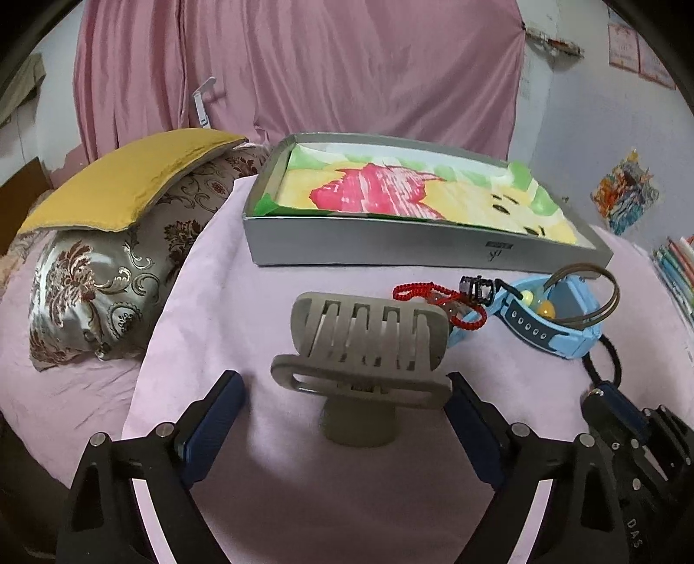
In this image, is the surface at x=548, y=378 over 6 centimetres away from the camera? Reply YES or NO.
YES.
How far does the camera sit from the surface at x=332, y=241? (Unit: centimeters) Roughly is fine.
15 centimetres.
Calculate the distance from the surface at x=548, y=378 to the surface at x=332, y=241. (Unit: centimeters) Roughly is fine.
15 centimetres.
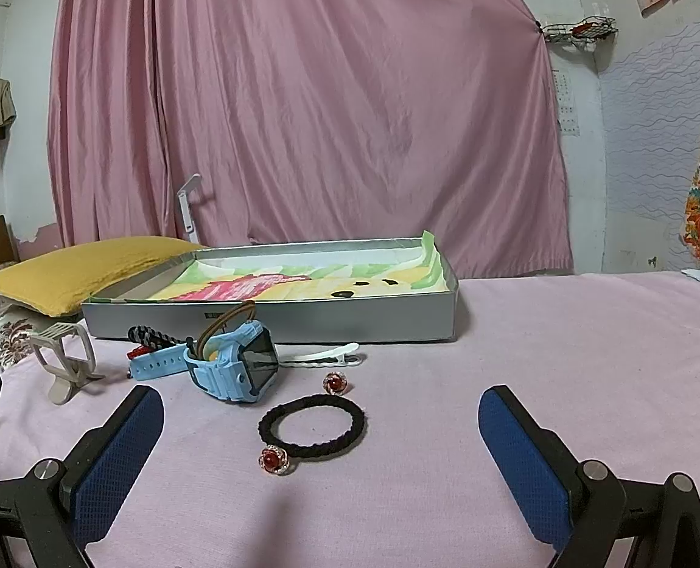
In this image, is the surface at x=146, y=535 over 20 centimetres away from the camera? Reply YES or NO.
NO.
How far does the camera sit from the surface at x=463, y=17? (Unit: centimeters) Roughly is fine.
109 centimetres.
Calculate the distance from the surface at x=177, y=214 to the surface at x=112, y=35. (Unit: centimeters) Roughly is fine.
104 centimetres.
